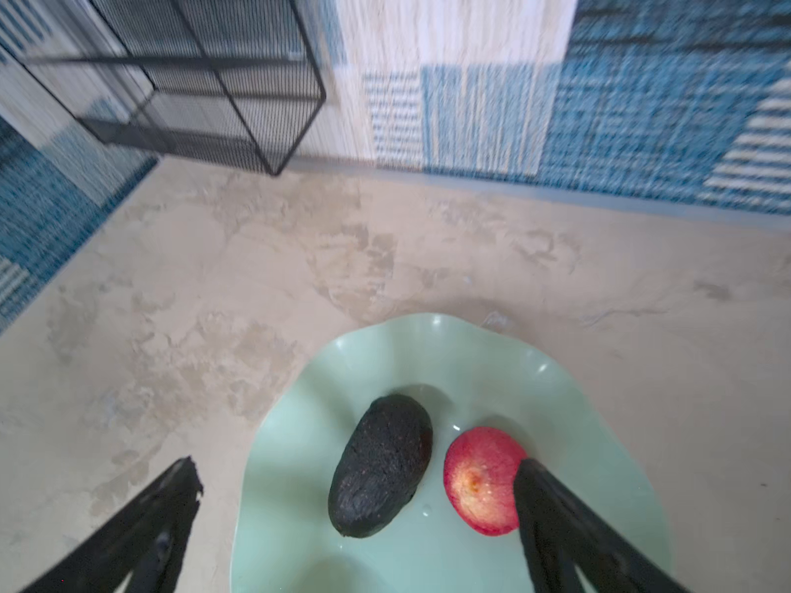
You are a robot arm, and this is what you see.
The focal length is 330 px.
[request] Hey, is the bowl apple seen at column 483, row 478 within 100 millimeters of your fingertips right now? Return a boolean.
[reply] false
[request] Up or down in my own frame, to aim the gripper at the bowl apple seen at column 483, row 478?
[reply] down
